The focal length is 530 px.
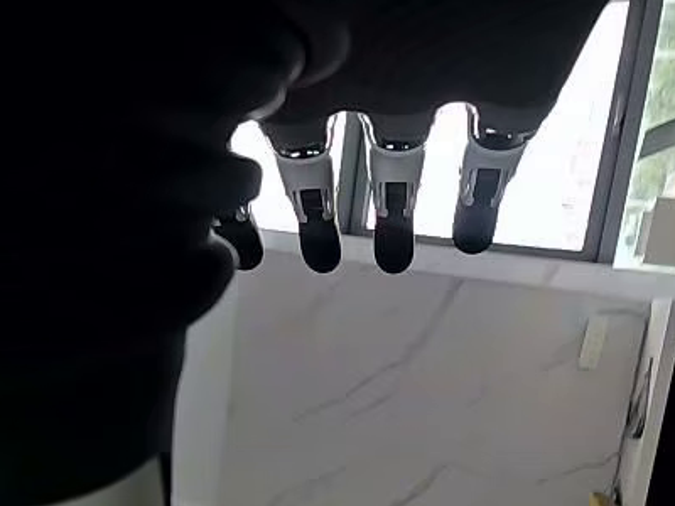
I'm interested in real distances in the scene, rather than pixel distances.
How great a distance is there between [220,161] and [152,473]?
4.0 cm

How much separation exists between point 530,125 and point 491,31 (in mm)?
32

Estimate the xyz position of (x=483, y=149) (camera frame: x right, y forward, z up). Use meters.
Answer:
(0.037, 0.137, 0.026)

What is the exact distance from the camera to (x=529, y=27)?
0.078 m

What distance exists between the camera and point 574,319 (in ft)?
5.319

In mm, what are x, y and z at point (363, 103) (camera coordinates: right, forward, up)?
(5, 94, 25)

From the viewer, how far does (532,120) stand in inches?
4.00

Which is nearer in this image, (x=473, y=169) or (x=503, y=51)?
(x=503, y=51)

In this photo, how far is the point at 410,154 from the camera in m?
0.150

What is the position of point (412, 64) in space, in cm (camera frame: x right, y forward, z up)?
(1.1, 8.3, 2.8)

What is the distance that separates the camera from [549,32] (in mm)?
79

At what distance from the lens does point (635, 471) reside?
126.2 cm

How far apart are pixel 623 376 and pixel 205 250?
1777mm

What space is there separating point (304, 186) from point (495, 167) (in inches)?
2.13

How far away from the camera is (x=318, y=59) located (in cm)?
7.4

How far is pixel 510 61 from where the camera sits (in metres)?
0.083

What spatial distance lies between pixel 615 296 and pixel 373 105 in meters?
1.708

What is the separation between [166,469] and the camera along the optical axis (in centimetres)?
7.0

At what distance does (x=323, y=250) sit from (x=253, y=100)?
120mm
